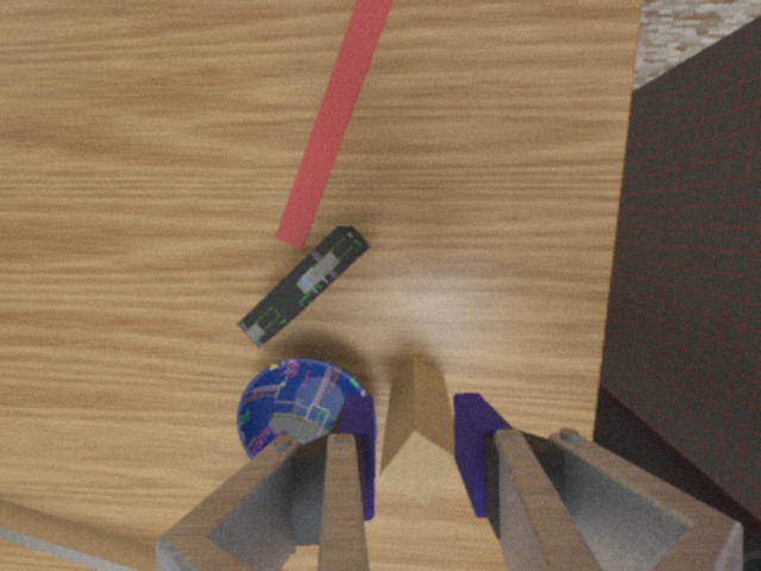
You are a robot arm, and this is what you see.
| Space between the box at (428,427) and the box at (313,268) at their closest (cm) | 9 |
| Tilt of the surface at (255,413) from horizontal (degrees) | 61 |
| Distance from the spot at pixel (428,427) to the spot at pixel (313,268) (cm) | 12 |
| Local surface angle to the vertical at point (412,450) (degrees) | 90 |
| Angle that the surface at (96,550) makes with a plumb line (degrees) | 1 |
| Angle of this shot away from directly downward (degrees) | 11 |
